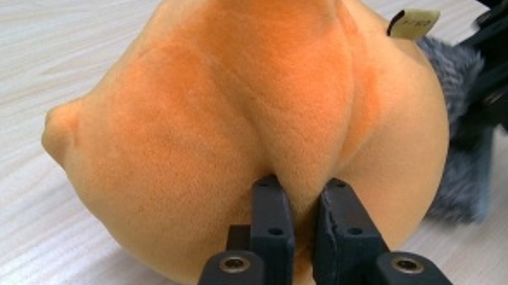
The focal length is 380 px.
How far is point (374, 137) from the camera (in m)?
0.114
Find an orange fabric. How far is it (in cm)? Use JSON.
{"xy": [246, 111], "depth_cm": 10.2}
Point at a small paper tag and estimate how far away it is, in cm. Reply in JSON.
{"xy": [415, 19], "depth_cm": 12.9}
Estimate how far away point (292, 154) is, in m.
0.097
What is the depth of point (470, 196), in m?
0.198
